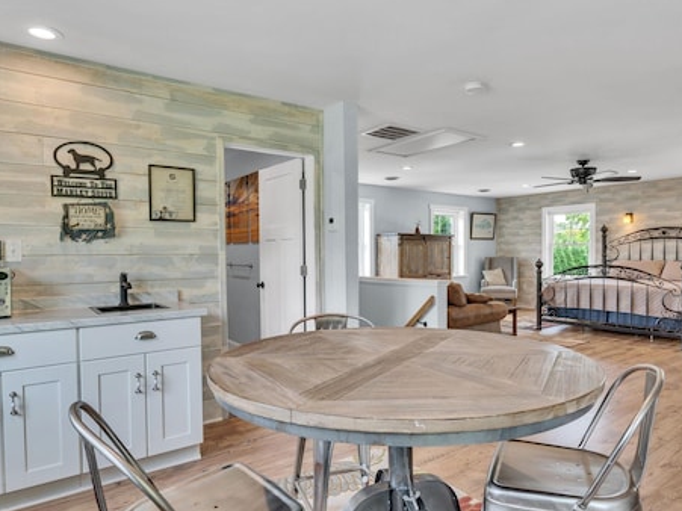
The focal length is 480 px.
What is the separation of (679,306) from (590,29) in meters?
4.68

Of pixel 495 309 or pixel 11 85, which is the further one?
pixel 495 309

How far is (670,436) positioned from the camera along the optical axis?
2.91 m

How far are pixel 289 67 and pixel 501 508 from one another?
2663 millimetres

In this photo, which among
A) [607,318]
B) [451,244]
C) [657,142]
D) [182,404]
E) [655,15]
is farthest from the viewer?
[451,244]

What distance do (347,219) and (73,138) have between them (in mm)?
1827

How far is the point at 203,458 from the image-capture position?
2.85 meters

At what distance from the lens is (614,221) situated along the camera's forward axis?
26.6ft

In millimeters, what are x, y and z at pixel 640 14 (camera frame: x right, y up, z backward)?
(1463, 1176, -2250)

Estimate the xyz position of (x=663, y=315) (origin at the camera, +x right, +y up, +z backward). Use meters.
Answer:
(4.15, -0.77, -5.83)

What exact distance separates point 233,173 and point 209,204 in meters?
2.38

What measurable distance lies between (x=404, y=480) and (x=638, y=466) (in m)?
0.68

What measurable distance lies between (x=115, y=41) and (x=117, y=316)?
1486 mm

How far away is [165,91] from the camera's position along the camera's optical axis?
324 cm

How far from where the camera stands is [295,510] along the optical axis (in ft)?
3.72

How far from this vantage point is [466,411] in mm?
1013

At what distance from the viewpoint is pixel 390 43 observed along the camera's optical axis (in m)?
2.64

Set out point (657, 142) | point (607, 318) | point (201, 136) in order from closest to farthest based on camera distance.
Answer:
point (201, 136), point (657, 142), point (607, 318)

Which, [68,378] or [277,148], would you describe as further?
[277,148]

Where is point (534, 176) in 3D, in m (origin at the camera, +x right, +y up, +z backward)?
(2.98, 1.22, -7.14)

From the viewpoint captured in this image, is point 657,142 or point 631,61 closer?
point 631,61

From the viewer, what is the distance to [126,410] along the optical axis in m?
2.58

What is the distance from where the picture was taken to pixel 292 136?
377cm
